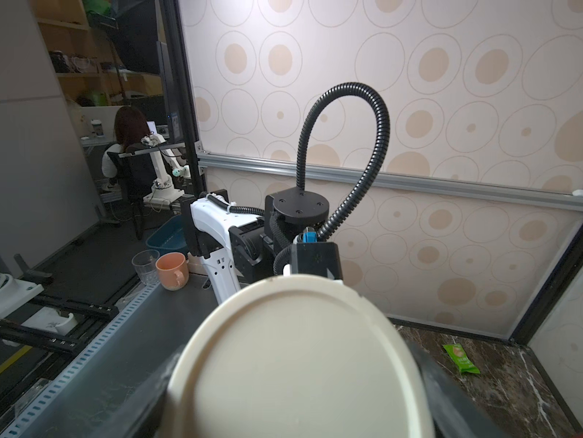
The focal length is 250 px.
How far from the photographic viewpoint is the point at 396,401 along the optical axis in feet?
0.240

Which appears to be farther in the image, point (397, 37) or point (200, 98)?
point (200, 98)

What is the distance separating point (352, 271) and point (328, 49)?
0.578 meters

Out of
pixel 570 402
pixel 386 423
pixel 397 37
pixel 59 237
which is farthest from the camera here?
pixel 59 237

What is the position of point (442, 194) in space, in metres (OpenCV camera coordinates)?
(0.394, -0.059, 0.624)

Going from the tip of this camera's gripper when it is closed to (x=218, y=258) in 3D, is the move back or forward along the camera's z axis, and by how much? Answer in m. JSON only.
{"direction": "forward", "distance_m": 0.416}

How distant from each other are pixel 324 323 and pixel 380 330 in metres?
0.018

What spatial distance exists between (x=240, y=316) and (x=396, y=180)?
23.92 inches

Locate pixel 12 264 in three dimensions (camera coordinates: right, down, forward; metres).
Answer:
(-2.056, 0.315, 1.854)

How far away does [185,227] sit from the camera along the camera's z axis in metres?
0.495

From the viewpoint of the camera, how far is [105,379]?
610mm

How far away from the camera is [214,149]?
700 mm

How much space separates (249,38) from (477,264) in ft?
2.686

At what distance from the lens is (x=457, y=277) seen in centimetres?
72.2

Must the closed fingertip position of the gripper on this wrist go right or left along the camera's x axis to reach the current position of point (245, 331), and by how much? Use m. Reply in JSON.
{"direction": "left", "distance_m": 0.018}

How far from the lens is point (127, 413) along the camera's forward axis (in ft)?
0.212

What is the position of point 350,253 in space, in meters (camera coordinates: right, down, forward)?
(0.187, 0.102, 0.764)

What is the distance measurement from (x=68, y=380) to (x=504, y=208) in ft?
3.783

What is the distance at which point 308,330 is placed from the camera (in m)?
0.081

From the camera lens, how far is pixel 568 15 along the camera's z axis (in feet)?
1.418

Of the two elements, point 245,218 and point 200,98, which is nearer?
point 245,218

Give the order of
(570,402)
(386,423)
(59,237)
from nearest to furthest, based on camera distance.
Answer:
(386,423) < (570,402) < (59,237)

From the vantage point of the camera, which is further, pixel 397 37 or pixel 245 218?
pixel 397 37

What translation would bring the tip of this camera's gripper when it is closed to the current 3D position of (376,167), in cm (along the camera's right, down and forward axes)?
(6.1, -8.6, 8.7)

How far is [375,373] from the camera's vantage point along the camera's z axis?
0.249ft

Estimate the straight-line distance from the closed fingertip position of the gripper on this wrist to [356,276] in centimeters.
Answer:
74.5

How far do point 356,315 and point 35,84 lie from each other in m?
2.862
